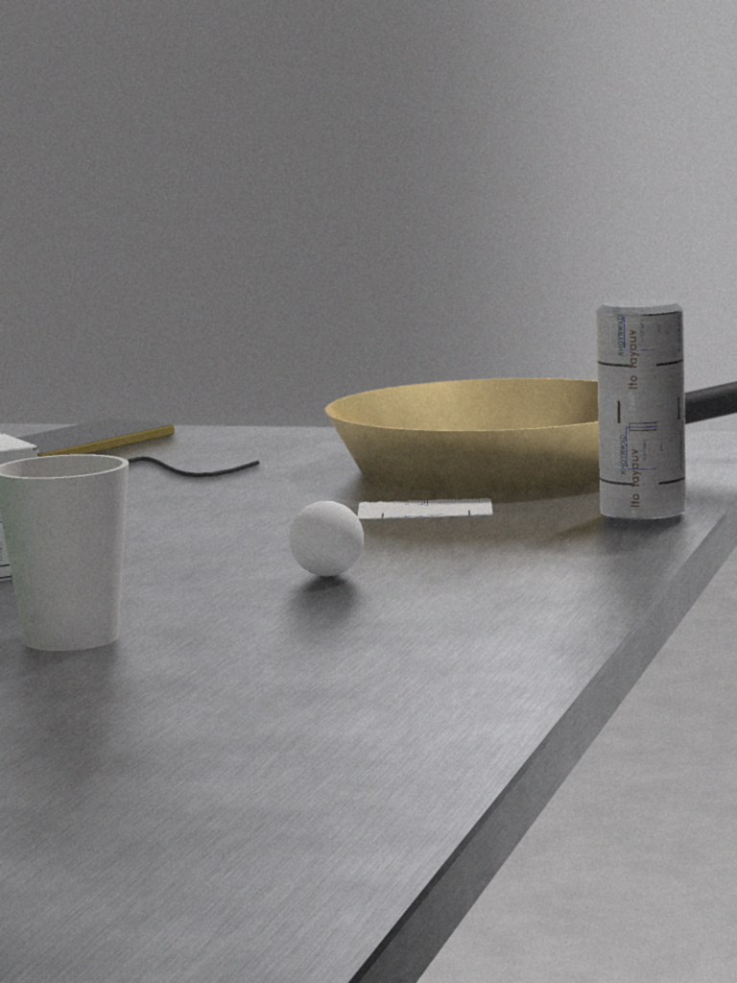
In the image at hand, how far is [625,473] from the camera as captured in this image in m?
1.505

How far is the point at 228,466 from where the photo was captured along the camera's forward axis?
5.819 ft

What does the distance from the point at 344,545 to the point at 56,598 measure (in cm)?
20.0

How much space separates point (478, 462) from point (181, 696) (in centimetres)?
50.4

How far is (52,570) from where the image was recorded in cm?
124.2

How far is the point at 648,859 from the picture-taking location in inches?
119.79

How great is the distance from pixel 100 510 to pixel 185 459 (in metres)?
0.569

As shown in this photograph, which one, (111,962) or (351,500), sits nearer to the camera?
(111,962)

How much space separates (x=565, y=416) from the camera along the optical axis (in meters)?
1.811

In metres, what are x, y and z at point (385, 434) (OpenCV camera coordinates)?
(0.011, -0.038, 1.638)

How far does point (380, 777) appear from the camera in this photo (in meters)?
1.022

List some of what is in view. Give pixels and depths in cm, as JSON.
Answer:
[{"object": "cup", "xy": [65, 546], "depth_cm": 123.8}, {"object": "ball", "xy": [326, 539], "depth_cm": 137.9}]

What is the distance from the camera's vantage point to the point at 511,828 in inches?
39.56

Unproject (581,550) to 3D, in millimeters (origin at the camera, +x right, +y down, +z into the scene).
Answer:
(125, 35, 1444)

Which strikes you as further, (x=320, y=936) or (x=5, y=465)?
(x=5, y=465)

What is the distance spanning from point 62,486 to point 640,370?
417 mm

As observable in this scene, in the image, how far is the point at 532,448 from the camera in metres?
1.616
